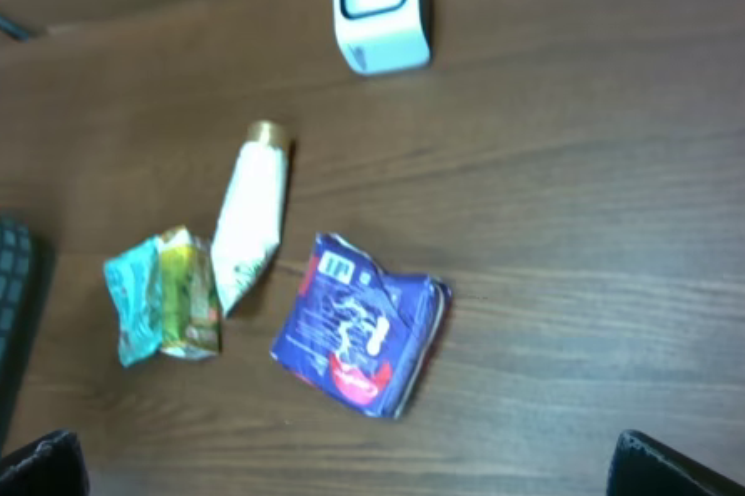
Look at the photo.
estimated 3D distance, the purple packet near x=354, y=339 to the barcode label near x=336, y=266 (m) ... 0.069
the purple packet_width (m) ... 0.123
